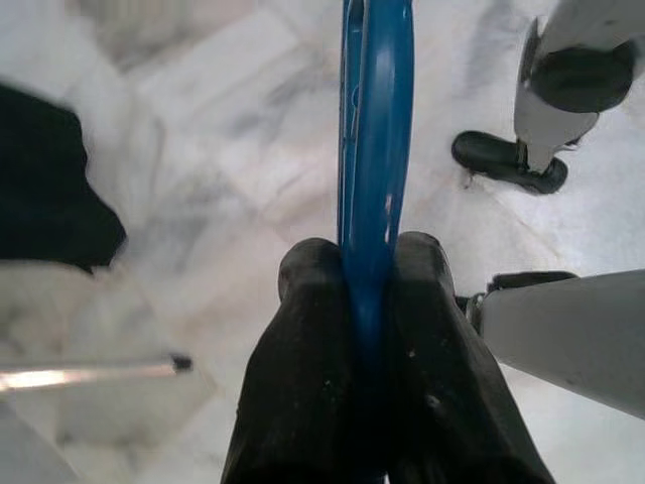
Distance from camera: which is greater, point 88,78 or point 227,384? Point 88,78
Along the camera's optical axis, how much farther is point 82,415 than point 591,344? Approximately 22.0 inches
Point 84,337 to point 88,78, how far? Approximately 20.9 inches
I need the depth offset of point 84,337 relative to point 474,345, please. Approximately 28.9 inches
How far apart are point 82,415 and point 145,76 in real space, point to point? Approximately 26.7 inches
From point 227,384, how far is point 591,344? Approximately 24.8 inches
